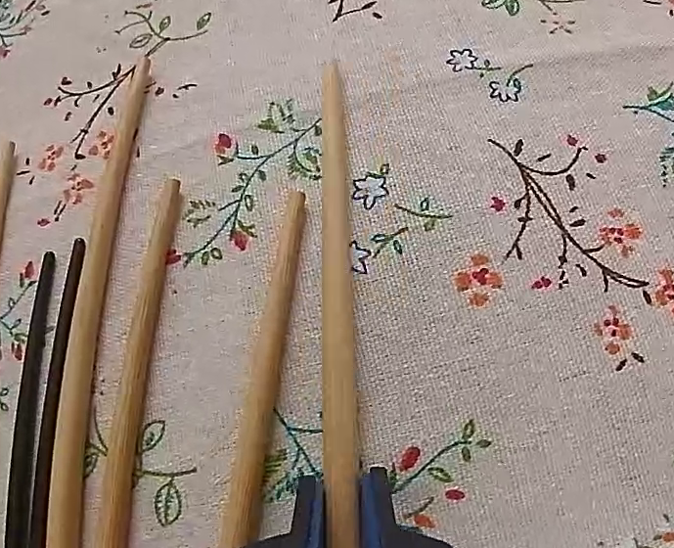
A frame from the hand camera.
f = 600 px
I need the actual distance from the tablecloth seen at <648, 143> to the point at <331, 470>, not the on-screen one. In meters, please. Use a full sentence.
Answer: Measured in 3D, the distance from the tablecloth seen at <648, 143> to the point at <331, 470> is 0.111 m.
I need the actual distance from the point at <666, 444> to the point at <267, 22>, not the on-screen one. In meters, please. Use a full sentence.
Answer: Measured in 3D, the distance from the point at <666, 444> to the point at <267, 22> is 0.158 m.
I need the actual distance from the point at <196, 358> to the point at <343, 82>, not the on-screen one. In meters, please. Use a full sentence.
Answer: Measured in 3D, the distance from the point at <196, 358> to the point at <343, 82> is 0.083 m.
